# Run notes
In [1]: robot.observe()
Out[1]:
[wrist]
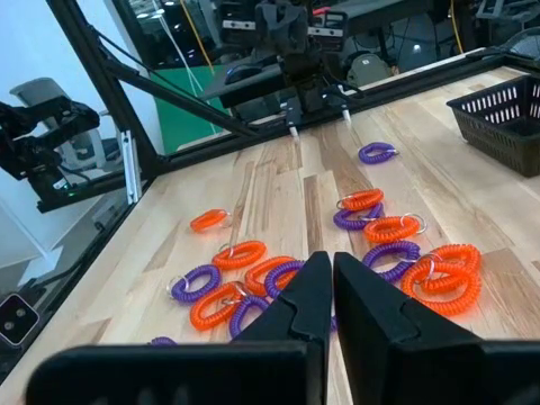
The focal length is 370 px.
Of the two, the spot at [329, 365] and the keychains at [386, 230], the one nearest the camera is the spot at [329, 365].
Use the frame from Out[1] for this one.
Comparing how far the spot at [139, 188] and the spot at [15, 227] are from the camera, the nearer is the spot at [139, 188].
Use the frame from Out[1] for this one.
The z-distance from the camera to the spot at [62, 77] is 2.96 m.
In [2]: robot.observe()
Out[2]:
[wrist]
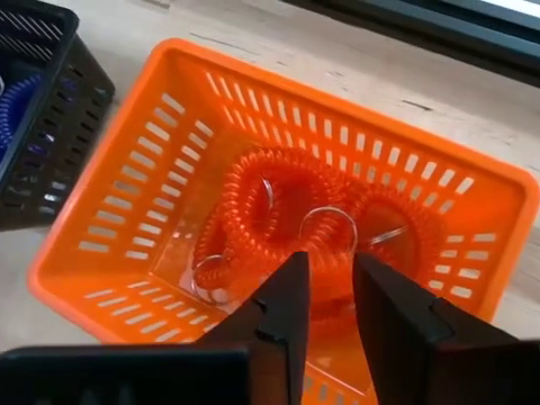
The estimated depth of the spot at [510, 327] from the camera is 0.15 m.
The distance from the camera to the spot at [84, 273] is 0.16 m.
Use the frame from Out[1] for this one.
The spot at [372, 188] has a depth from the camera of 0.44 m.
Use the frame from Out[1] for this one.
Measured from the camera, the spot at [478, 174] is 0.39 m away.
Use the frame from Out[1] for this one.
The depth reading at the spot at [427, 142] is 0.49 m.
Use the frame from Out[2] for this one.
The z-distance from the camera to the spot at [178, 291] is 0.19 m.
